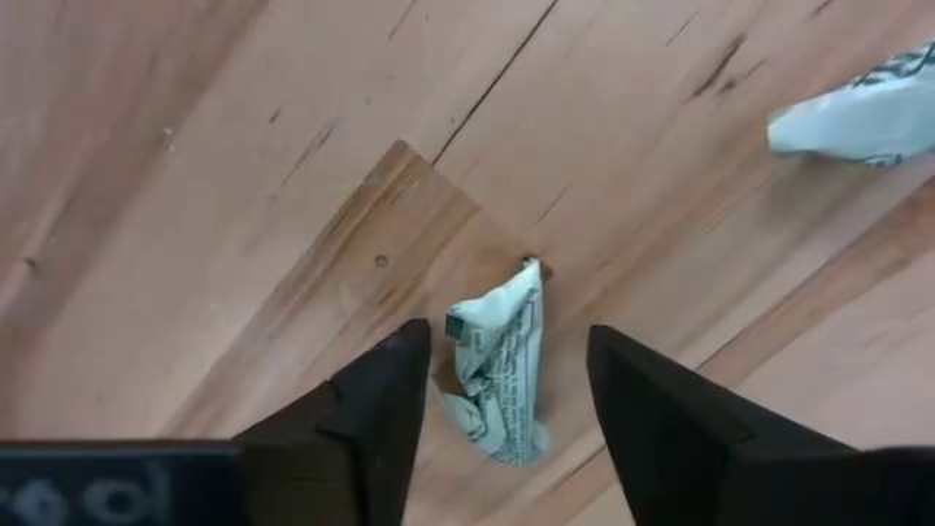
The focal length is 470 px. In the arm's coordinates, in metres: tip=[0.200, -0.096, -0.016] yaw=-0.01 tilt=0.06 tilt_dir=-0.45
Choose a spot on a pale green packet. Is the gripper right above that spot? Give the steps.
Pale green packet: pixel (494, 322)
Going straight down, the gripper lands at: (514, 349)
Error right in the picture ≈ -0.006 m
Error up in the picture ≈ 0.015 m
Picture right, in the arm's axes = (cos(yaw), sin(yaw)) = (cos(-0.01), sin(-0.01)) = (1.000, -0.010)
Picture up, in the arm's axes = (-sin(yaw), cos(yaw)) = (0.010, 1.000)
Move = error right · picture right + error up · picture up = -0.006 · (1.000, -0.010) + 0.015 · (0.010, 1.000) = (-0.006, 0.015) m
Goal = tip + move = (0.200, -0.096) + (-0.006, 0.015) = (0.194, -0.081) m
Distance to move = √((-0.006)² + 0.015²) = 0.016 m
Lined up (within 0.02 m)? 0.016 < 0.02, so yes
